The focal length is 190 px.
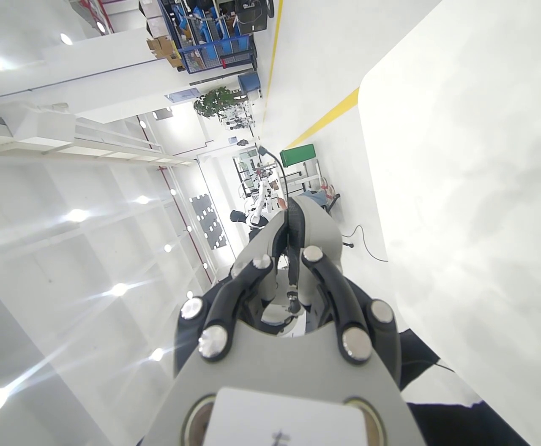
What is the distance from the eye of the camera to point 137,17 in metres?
4.735

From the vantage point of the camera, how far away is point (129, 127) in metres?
5.717

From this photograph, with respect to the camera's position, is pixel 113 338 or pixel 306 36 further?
pixel 113 338

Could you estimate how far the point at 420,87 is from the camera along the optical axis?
26.4 cm

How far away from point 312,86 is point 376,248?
1.871 metres

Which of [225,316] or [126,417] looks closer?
[225,316]

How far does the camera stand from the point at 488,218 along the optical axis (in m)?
0.227

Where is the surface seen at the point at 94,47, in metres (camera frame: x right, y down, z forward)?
(-3.692, -3.097, 3.595)

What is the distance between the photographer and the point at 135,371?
3.788m

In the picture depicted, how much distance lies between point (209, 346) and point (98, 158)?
6831 mm

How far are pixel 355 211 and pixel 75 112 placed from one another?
5.620 m

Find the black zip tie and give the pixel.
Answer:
(282, 172)

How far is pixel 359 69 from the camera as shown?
1312 mm

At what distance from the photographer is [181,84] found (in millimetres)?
4032

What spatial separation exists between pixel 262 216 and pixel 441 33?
107.49 inches

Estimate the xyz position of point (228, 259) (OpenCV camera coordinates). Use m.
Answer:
(-2.268, 2.015, 7.380)

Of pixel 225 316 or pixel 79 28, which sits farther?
pixel 79 28

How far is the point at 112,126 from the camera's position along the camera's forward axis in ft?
16.603
